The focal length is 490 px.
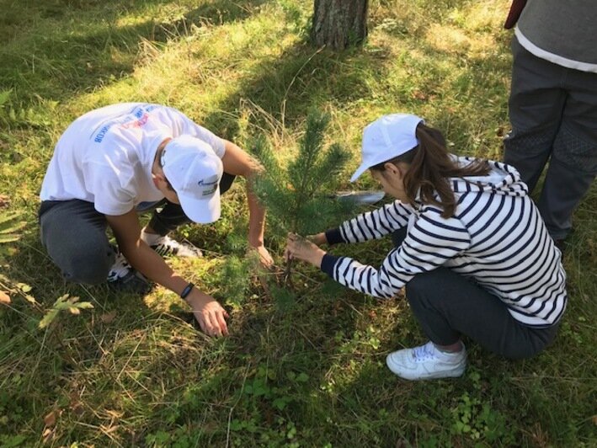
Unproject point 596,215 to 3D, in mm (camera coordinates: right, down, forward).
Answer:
(1728, -51, 2840)

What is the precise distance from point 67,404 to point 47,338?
36 centimetres

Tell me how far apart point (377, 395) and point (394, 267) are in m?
0.62

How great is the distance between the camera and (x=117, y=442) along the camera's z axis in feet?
6.64

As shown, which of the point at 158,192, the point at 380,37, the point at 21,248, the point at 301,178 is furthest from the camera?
the point at 380,37

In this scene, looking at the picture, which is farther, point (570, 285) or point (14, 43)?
point (14, 43)

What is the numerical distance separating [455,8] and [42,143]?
12.7ft

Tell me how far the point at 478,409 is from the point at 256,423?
946 millimetres

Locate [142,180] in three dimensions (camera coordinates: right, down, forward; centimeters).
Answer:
(-68, -19, 215)

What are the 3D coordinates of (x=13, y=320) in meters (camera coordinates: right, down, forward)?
(-1.43, 0.48, 2.45)

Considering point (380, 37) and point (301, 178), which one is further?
point (380, 37)

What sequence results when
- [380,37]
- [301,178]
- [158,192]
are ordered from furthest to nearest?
[380,37] > [158,192] > [301,178]

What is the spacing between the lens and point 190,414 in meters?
2.10

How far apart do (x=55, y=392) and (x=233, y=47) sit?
3.19m

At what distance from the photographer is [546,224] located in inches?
102

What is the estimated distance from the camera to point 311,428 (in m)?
2.03

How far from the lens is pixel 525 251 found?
1.78 m

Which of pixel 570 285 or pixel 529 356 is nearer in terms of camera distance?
pixel 529 356

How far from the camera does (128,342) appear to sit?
2318mm

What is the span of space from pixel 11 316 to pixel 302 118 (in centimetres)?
219

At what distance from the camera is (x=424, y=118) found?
3438 millimetres

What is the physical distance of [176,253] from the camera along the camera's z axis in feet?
8.95

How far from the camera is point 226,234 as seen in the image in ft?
9.36
